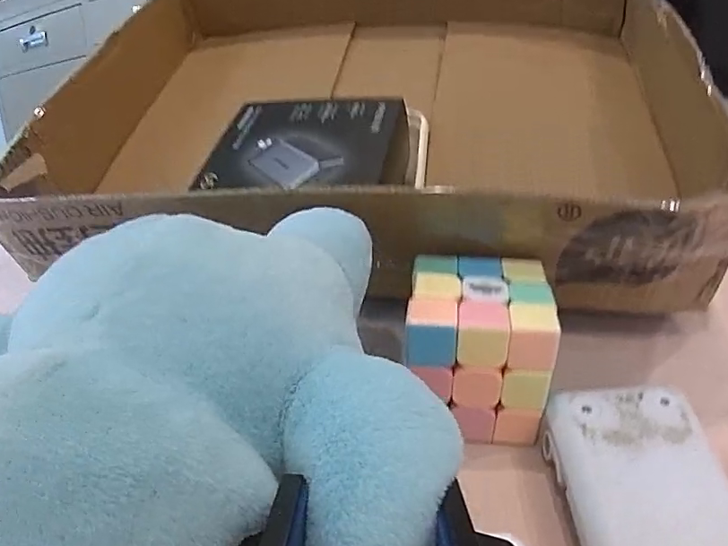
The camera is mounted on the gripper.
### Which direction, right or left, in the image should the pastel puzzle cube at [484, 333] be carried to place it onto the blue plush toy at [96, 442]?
left

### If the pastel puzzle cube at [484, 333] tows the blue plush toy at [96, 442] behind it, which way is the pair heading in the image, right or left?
right

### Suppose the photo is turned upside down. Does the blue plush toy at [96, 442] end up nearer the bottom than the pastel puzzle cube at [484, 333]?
no

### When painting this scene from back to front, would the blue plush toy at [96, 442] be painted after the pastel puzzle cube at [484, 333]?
yes

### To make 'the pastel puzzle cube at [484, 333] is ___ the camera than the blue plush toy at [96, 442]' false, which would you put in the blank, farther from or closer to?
closer to

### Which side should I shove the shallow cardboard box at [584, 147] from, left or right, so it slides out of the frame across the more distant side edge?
right

